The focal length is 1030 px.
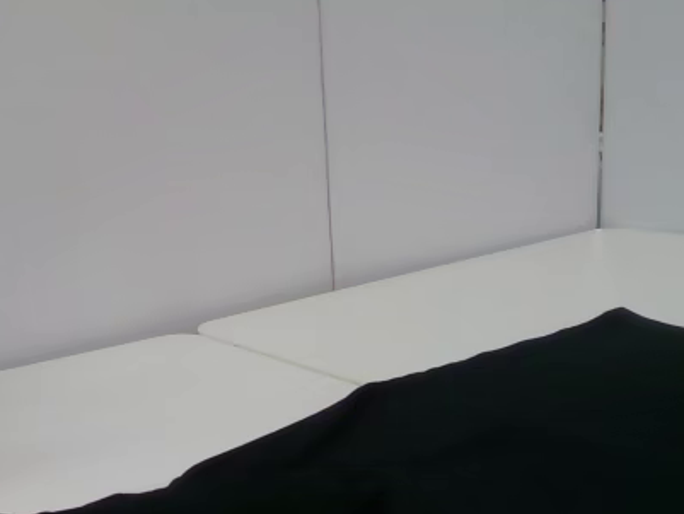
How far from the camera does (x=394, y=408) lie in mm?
670

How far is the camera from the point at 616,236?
1.245m

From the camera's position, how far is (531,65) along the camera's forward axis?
1182mm

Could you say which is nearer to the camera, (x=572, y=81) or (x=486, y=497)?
(x=486, y=497)

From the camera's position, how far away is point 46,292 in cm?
86.0

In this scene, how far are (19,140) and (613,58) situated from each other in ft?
2.349

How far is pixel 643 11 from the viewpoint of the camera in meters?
1.202

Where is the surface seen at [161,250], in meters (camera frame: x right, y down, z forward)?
(-0.162, -0.006, 0.923)

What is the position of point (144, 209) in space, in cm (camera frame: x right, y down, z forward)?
(-17.5, -4.2, 90.8)

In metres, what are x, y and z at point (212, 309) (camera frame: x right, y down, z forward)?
(-0.122, 0.049, 0.963)

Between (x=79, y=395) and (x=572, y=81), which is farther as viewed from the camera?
(x=572, y=81)

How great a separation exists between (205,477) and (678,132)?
81.3cm

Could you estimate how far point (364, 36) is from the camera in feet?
3.392

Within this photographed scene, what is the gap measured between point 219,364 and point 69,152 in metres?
0.222

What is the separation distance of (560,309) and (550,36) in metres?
0.403

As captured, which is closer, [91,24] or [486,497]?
[486,497]

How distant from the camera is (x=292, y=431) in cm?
63.3

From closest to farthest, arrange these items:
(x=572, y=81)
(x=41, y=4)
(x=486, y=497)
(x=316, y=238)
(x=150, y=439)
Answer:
1. (x=486, y=497)
2. (x=150, y=439)
3. (x=41, y=4)
4. (x=316, y=238)
5. (x=572, y=81)

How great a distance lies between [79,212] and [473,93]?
18.48 inches

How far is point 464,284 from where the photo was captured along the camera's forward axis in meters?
1.043

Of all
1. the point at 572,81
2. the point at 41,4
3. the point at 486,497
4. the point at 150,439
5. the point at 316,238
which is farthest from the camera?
the point at 572,81

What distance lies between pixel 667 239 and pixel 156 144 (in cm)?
61.2

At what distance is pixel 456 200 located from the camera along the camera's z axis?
1140 millimetres
